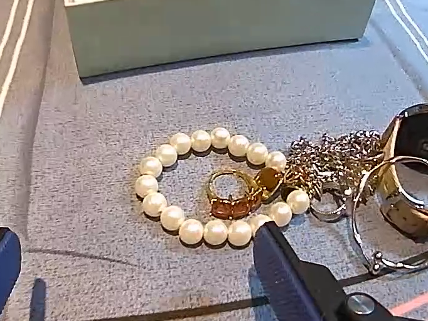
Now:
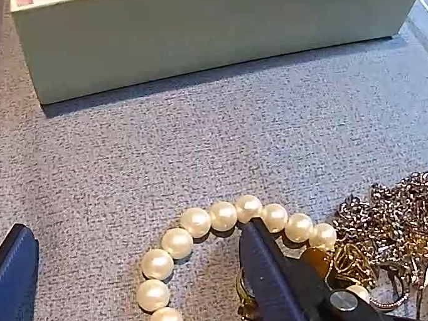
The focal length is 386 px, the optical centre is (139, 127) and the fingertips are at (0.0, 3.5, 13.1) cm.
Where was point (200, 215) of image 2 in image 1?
[183, 137]
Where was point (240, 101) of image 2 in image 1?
[223, 76]
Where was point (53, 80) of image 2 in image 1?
[89, 58]
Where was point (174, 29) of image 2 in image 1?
[175, 24]
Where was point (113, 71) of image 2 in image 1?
[134, 54]
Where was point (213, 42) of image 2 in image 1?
[210, 36]
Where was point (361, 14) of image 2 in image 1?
[322, 18]
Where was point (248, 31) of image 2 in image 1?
[237, 29]
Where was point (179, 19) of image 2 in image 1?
[178, 17]
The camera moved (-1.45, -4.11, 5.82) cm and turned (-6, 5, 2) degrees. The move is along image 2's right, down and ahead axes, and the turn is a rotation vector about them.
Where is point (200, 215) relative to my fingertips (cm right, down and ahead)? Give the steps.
In image 1: (183, 137)
Lens distortion: small
Corrected for the turn = (183, 137) rotated by (6, -5, -2) degrees = (149, 96)
Disparity in y = 96 - 215 = -119 px
Pixels from centre = 96 - 127 = -31 px
Depth = (focal length * move down - pixels from centre * move ahead) / disparity = (386 * (-4.11) - (-31) * 5.82) / (-119) = (-1586.46 - (-180.42)) / (-119) = -1406.04 / (-119) = 11.8 cm
Right of the camera = (x - centre x) * depth / focal length = (200 - 139) * 11.8 / 386 = 1.9 cm
Down from the camera = (y - centre y) * depth / focal length = (215 - 127) * 11.8 / 386 = 2.7 cm
Offset = (right, down, depth) - fingertips = (1.9, 2.7, 11.8) - (0.0, 3.5, 13.1) = (1.9, -0.8, -1.3) cm
Between the fingers? maybe
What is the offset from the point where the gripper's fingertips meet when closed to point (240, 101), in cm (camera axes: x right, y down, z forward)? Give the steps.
In image 1: (223, 76)
Lens distortion: small
Corrected for the turn = (223, 76) rotated by (6, -5, -2) degrees = (187, 33)
Disparity in y = 33 - 101 = -68 px
Pixels from centre = 33 - 127 = -94 px
Depth = (focal length * move down - pixels from centre * move ahead) / disparity = (386 * (-4.11) - (-94) * 5.82) / (-68) = (-1586.46 - (-547.08)) / (-68) = -1039.38 / (-68) = 15.3 cm
Right of the camera = (x - centre x) * depth / focal length = (240 - 139) * 15.3 / 386 = 4.0 cm
Down from the camera = (y - centre y) * depth / focal length = (101 - 127) * 15.3 / 386 = -1.0 cm
Offset = (right, down, depth) - fingertips = (4.0, -1.0, 15.3) - (0.0, 3.5, 13.1) = (4.0, -4.5, 2.2) cm
Between the fingers? no
